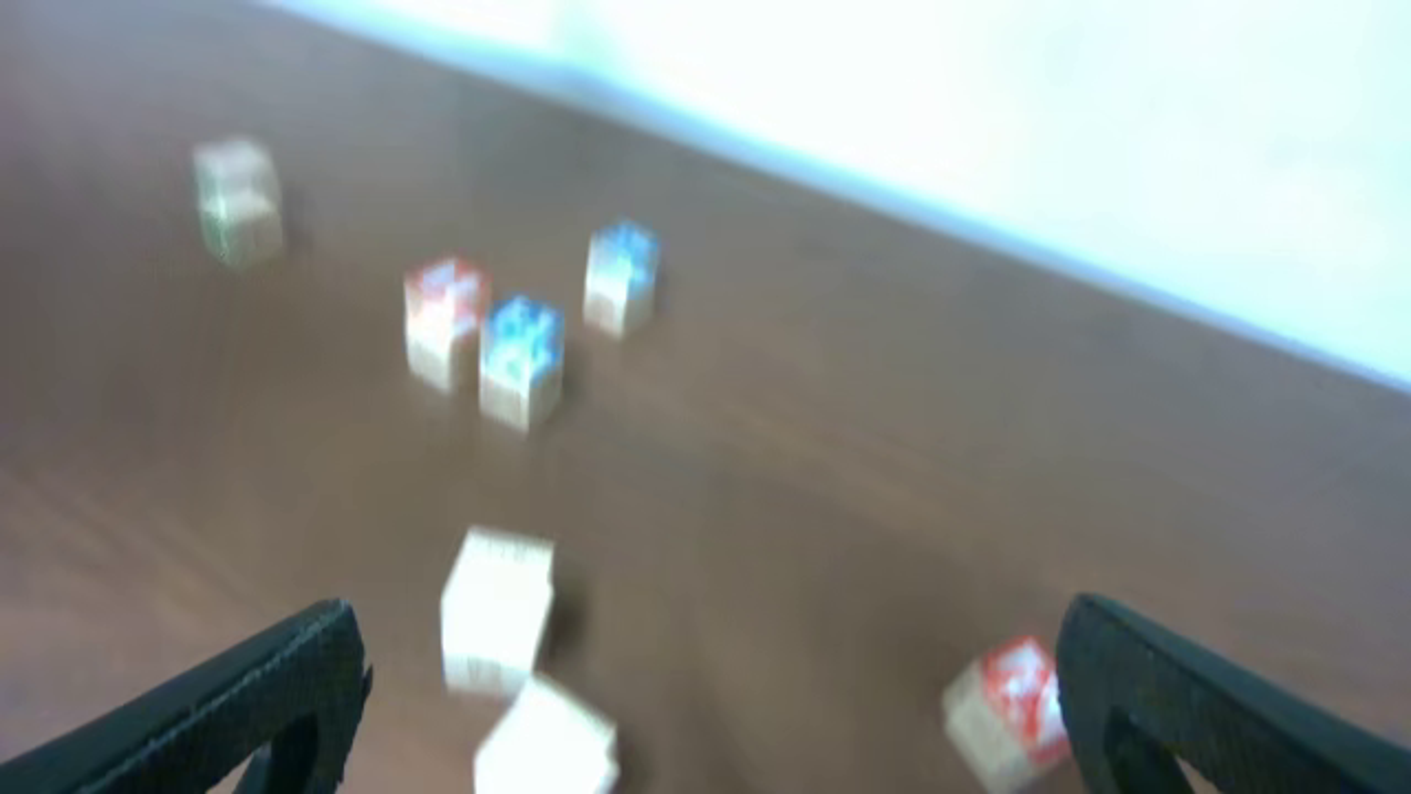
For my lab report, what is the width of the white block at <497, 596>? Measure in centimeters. About 3.4 cm.
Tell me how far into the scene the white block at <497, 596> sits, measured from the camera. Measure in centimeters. About 23.4 cm.
